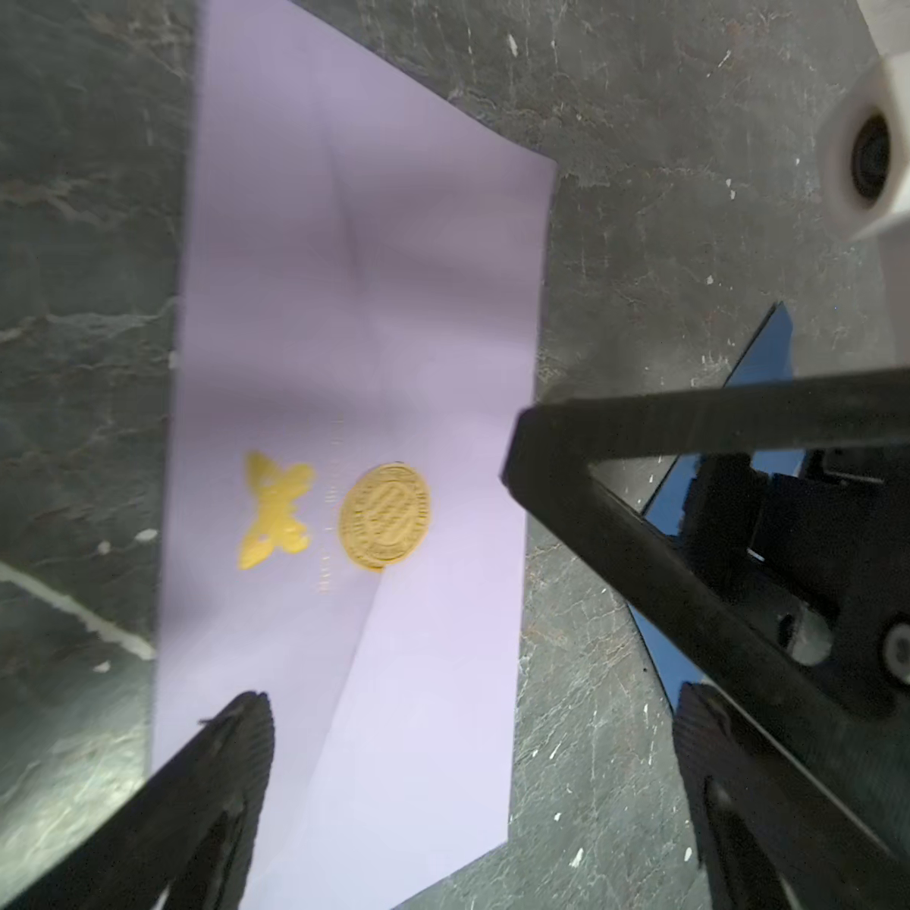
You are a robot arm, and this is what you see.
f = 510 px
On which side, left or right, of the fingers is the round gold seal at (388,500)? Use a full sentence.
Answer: With respect to the fingers, the round gold seal at (388,500) is located on the left.
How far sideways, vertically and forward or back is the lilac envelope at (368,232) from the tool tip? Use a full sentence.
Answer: To land the fingertips on the lilac envelope at (368,232), translate the gripper 2.8cm left, 7.2cm up and 8.1cm forward.
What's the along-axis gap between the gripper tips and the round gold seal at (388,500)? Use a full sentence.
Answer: Counting only the direction the gripper points, the round gold seal at (388,500) is ahead of the jaw tips by 5.7cm.
